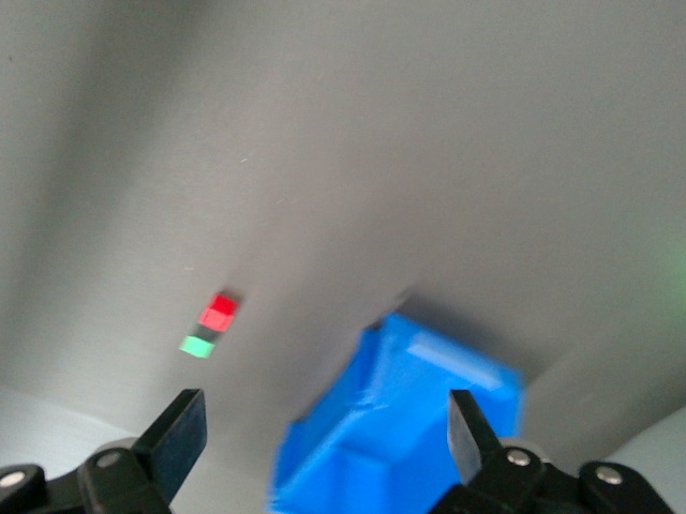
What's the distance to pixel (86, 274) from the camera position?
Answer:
52.7 cm from the camera.
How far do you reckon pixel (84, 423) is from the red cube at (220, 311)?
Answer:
It comes to 34.8 cm.
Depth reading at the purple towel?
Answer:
I can't tell, because I don't see any purple towel.
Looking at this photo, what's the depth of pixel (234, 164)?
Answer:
Approximately 45.7 cm.
